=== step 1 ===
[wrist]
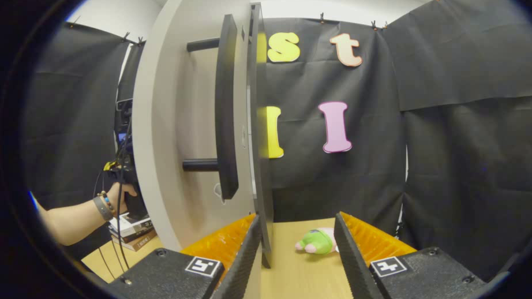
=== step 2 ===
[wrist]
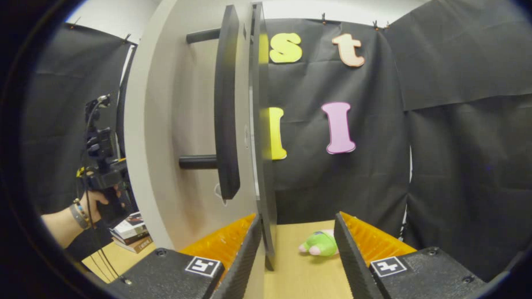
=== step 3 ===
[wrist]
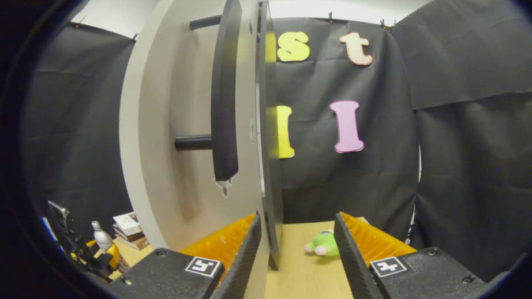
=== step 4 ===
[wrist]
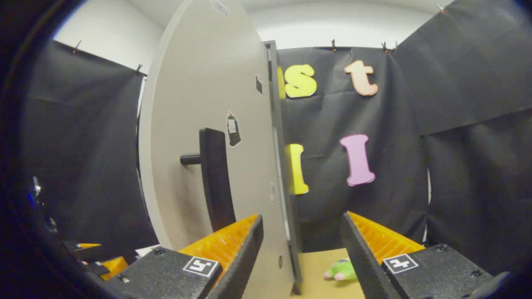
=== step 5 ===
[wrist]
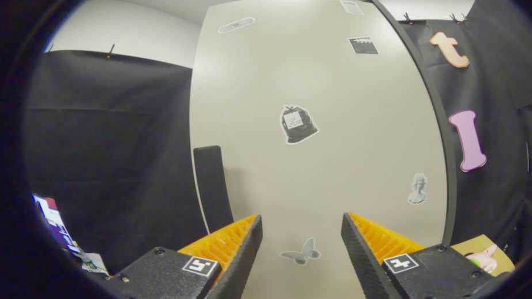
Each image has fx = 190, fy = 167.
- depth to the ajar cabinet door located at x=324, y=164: 25.6 centimeters
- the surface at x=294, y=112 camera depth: 27.4 centimeters
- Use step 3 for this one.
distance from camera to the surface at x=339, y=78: 91.2 centimeters
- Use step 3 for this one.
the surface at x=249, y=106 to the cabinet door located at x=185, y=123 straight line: 27.5 centimeters
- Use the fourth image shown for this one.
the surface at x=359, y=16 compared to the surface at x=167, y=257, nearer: The surface at x=167, y=257
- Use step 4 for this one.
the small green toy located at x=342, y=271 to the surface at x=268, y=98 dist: 71.2 centimeters
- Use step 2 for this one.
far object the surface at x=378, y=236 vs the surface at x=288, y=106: The surface at x=288, y=106
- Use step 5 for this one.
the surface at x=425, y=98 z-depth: 21.6 centimeters
